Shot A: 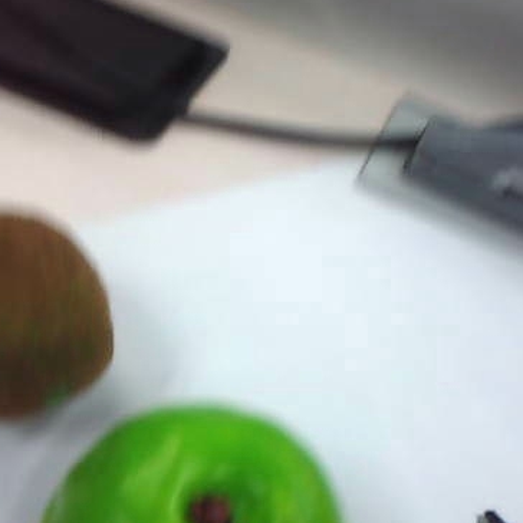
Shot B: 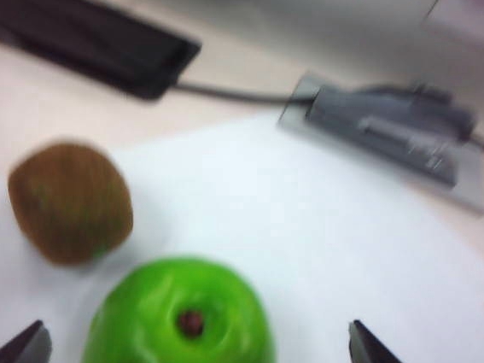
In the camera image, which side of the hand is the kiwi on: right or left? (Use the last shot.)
left

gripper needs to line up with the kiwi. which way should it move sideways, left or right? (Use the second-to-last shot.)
left

